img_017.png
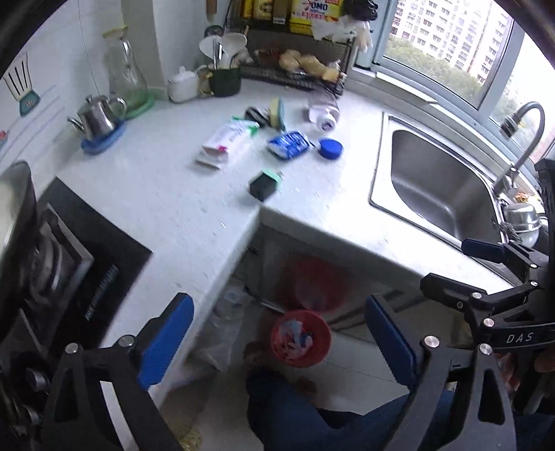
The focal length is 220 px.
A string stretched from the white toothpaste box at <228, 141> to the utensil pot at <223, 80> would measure 245 mm.
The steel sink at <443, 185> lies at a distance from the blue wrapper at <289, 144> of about 571 mm.
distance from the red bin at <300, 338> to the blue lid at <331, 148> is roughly 743 mm
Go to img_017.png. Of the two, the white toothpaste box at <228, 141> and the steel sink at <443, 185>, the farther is the steel sink.
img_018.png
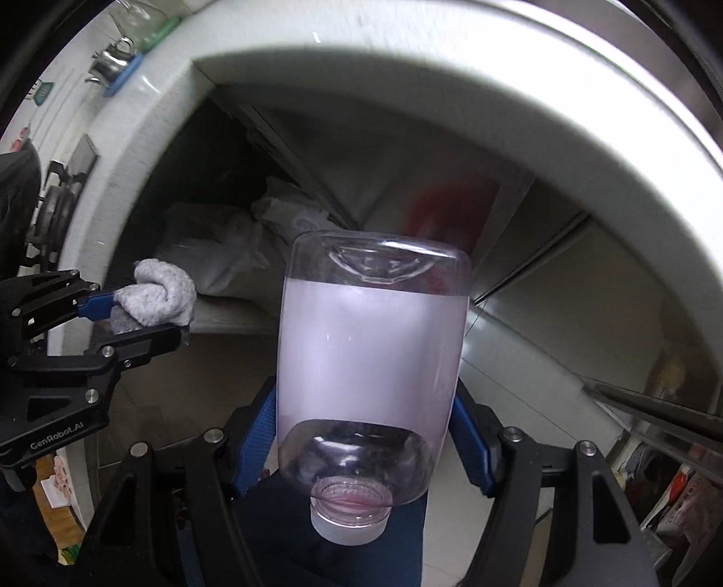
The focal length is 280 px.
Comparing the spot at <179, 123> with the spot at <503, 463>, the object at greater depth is the spot at <179, 123>.
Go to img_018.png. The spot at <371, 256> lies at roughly 89 mm from the camera.
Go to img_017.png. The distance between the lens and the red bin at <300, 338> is 816 mm.
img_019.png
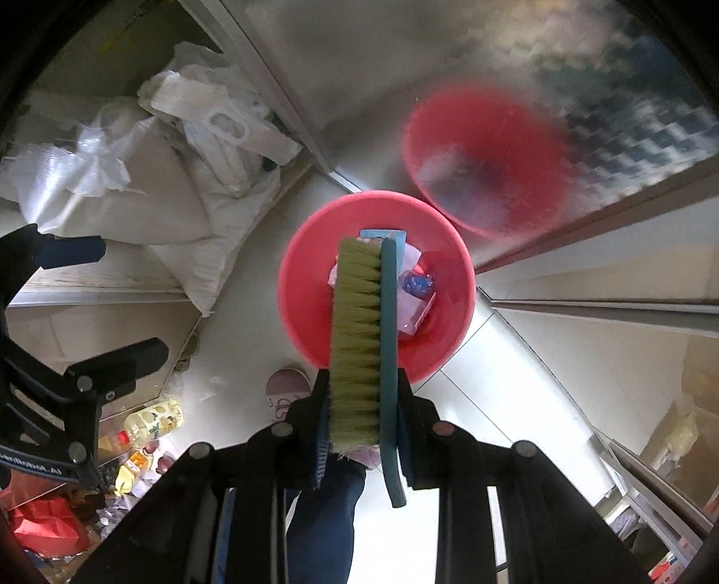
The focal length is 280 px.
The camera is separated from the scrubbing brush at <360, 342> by 103 mm.
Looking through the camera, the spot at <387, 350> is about 99 mm away.
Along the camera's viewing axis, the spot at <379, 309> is 109 mm out.
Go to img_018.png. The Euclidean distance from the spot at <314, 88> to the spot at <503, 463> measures 227 mm.
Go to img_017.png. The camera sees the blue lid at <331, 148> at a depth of 384 mm.
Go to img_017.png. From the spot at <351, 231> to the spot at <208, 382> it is 904 mm.
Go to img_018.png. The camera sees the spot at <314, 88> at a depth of 141 mm.
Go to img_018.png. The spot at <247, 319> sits 555 mm from the camera.
